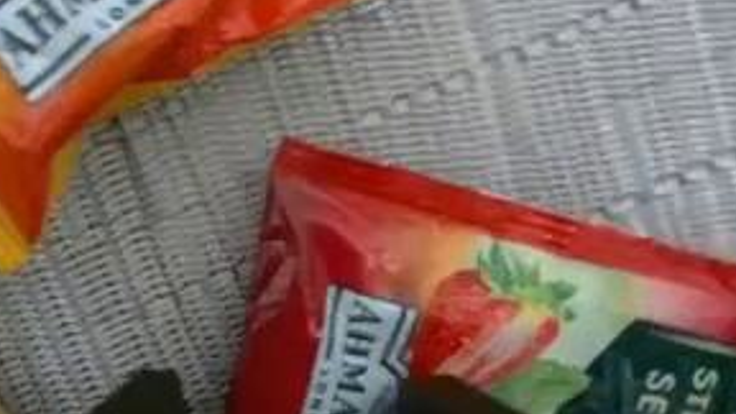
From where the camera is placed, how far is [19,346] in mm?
92

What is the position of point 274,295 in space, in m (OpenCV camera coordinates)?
(-0.011, 0.011, 0.098)

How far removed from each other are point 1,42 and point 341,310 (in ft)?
0.16

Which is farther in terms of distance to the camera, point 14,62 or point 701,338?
point 701,338

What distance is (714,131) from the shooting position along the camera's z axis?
117 millimetres

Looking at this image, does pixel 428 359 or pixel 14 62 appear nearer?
pixel 14 62

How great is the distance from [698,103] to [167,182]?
0.07m

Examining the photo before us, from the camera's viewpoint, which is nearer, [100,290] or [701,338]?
[100,290]

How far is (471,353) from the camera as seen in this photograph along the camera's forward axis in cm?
10.5

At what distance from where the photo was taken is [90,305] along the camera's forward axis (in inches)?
3.71

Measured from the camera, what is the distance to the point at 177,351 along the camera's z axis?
0.10 meters

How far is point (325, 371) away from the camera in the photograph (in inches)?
3.93

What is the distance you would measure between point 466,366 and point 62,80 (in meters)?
0.06

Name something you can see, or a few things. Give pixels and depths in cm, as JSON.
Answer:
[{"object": "red sachet", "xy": [463, 320], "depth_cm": 10.4}]

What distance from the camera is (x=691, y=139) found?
0.380 feet

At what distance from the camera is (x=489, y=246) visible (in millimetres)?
104

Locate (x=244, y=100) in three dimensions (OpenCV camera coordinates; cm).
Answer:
(-1.5, -1.2, 9.6)
